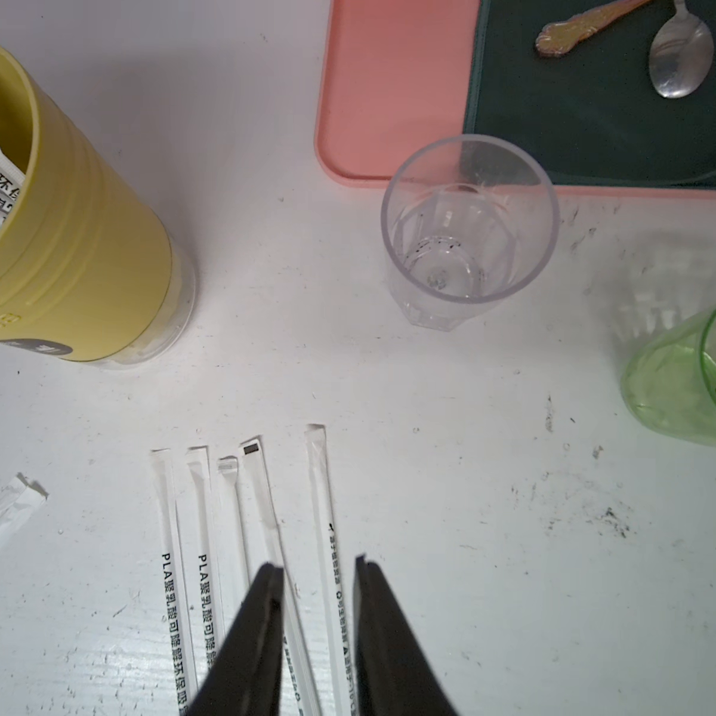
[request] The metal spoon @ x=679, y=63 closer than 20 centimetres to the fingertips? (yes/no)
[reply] No.
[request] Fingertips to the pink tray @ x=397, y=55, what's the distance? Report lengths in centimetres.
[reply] Approximately 35.8 centimetres.
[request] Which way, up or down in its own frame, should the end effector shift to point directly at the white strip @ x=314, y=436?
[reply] Down.
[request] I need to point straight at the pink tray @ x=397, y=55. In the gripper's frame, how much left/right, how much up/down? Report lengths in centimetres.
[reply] 6.3 centimetres right / 14.3 centimetres up.
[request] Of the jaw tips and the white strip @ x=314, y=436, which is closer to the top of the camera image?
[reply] The white strip @ x=314, y=436.
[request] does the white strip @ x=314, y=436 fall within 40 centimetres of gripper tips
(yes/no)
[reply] Yes.
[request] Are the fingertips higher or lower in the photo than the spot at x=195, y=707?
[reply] Higher.
